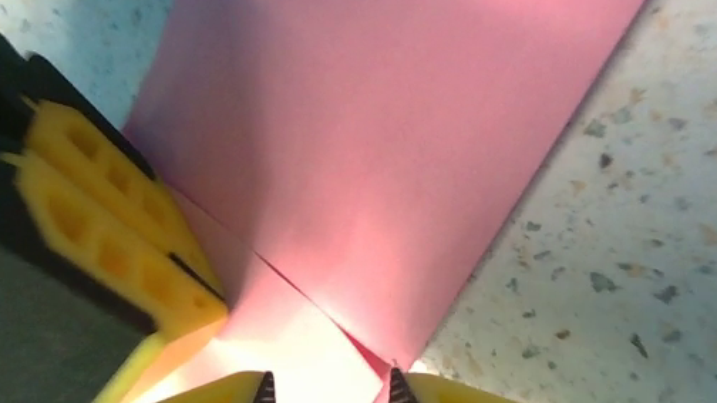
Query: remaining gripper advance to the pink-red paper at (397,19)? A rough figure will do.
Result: 5 cm
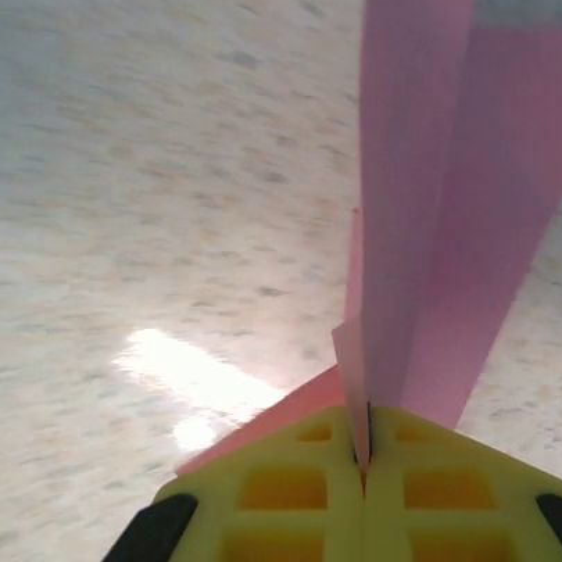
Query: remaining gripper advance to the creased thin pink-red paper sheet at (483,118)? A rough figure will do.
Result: 10 cm
